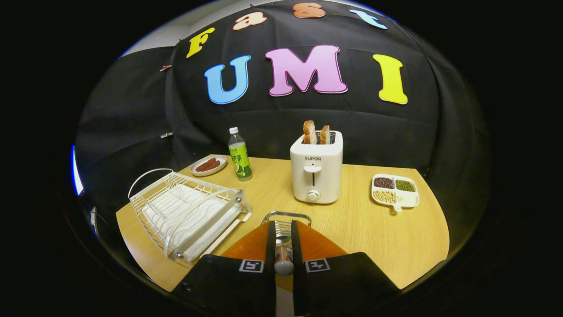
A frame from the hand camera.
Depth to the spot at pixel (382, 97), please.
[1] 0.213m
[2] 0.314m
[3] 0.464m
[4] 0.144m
[3] 0.464m
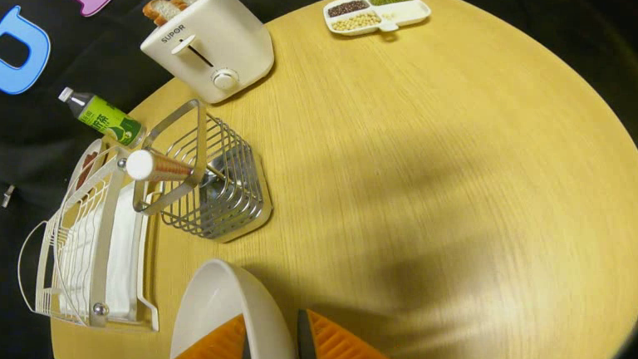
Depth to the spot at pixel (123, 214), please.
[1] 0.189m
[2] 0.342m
[2] 0.342m
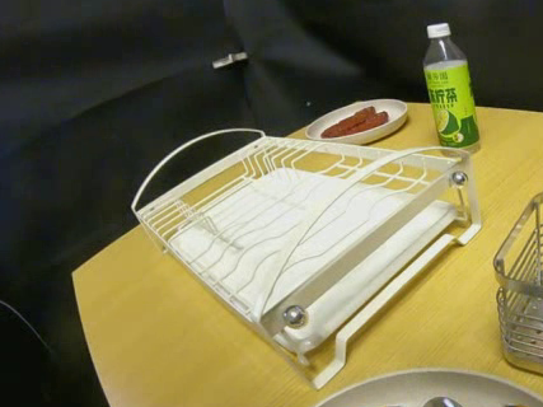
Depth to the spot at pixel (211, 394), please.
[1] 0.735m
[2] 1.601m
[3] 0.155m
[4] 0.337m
[4] 0.337m
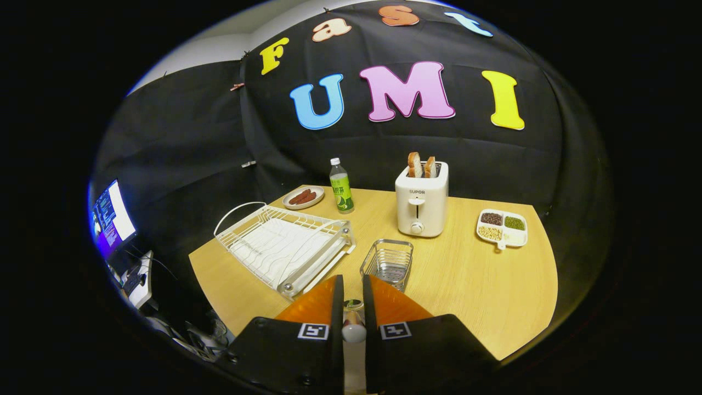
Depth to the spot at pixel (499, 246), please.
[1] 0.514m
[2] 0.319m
[2] 0.319m
